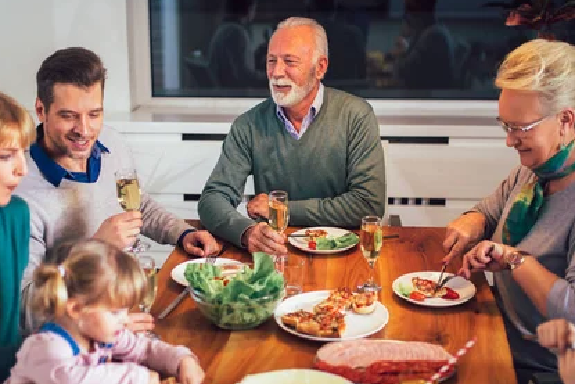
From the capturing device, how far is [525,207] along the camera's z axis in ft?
7.20

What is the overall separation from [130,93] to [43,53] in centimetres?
45

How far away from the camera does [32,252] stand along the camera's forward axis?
2169 mm

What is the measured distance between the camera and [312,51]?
9.65 ft

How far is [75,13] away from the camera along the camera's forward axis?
3928 mm

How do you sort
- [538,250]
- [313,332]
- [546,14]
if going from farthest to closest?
[546,14] > [538,250] > [313,332]

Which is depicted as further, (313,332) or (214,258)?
(214,258)

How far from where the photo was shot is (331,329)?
1819mm

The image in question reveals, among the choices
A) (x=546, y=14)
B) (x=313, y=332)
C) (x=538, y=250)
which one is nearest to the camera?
(x=313, y=332)

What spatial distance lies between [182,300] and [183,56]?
8.24 feet

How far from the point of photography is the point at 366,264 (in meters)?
2.32

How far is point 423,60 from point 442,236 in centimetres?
185

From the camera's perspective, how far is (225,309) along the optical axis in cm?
180

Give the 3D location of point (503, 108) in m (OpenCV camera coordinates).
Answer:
(0.55, -0.21, 2.16)

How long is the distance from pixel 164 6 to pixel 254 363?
2.93 meters

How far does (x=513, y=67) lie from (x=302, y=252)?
0.78 m

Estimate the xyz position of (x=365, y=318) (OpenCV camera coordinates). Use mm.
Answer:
(179, 291, 1925)

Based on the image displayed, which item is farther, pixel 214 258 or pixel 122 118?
pixel 122 118

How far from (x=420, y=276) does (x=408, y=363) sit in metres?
0.56

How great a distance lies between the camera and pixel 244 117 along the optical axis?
9.75ft

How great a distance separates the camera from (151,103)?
433cm

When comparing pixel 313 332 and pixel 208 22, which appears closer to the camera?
pixel 313 332

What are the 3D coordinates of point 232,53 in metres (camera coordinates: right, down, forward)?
(-0.29, -0.71, 4.31)
